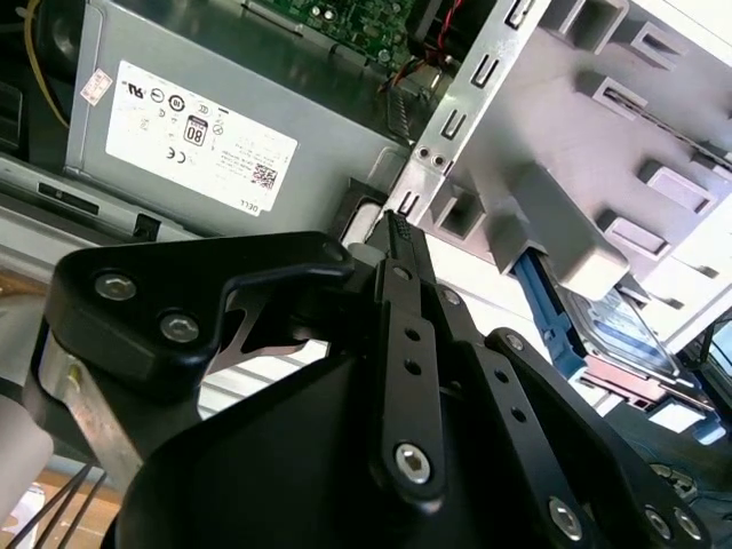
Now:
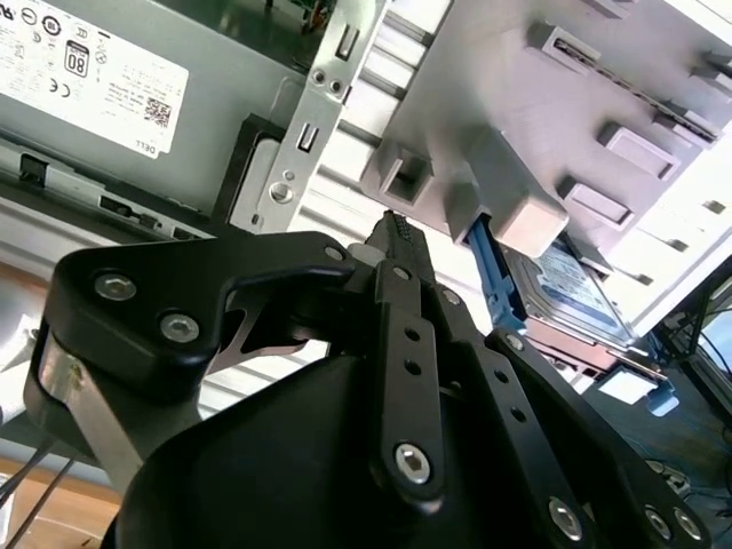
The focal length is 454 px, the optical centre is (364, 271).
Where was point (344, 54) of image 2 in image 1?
[450, 134]
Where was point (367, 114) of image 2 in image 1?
hidden
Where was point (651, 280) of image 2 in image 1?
[682, 305]
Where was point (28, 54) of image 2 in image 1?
[151, 127]
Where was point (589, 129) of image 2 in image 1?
[630, 167]
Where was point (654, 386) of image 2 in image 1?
[702, 416]
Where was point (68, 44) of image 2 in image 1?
[189, 118]
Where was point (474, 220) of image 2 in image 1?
[521, 252]
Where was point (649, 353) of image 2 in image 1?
[694, 384]
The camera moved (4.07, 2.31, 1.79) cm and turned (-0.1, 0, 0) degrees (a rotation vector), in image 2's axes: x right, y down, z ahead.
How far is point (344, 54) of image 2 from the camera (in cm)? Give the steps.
Same point in image 1: (450, 134)
Lens distortion: small
Corrected for the turn = (450, 134) rotated by (0.1, 0, 0) degrees = (450, 133)
Shift in x = 450 − 344 = 106 px
Pixels from centre = 450 − 364 = 86 px
Depth = (focal length × move right − pixels from centre × move ahead) / shift = (454 × 4.07 − 86 × 1.79) / 106 = (1847.78 − 153.94) / 106 = 1693.84 / 106 = 16.0 cm
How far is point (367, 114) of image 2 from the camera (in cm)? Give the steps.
Same point in image 1: hidden, so can't triangulate
Depth by eye ≈ 33.8 cm
